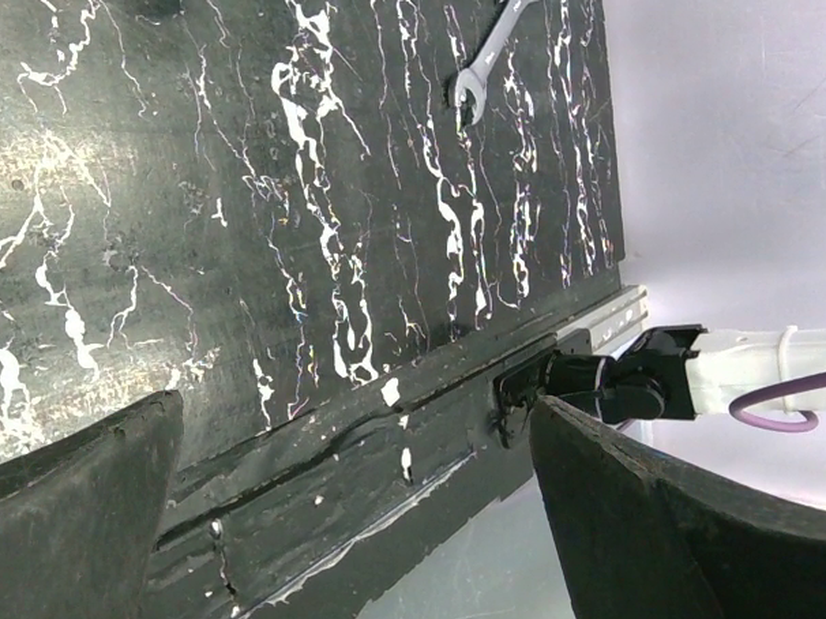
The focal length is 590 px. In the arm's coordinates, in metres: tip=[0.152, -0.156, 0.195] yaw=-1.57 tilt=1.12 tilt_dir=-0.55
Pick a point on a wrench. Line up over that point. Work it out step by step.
Wrench: pixel (472, 78)
Spot straight below the gripper: (68, 368)
Error right in the picture: about 0.320 m
Error up in the picture: about 0.232 m
Picture right, in the arm's axes = (cos(yaw), sin(yaw)) = (cos(-1.57), sin(-1.57)) = (0.001, -1.000)
Picture up, in the arm's axes = (-sin(yaw), cos(yaw)) = (1.000, 0.001)
Move = error right * picture right + error up * picture up = 0.320 * (0.001, -1.000) + 0.232 * (1.000, 0.001) = (0.232, -0.320) m
Goal = tip + move = (0.152, -0.156) + (0.232, -0.320) = (0.384, -0.476) m
Length of the move = sqrt(0.232^2 + (-0.320)^2) = 0.395 m
Lined up already (within 0.02 m)? 0.395 >= 0.02, so no
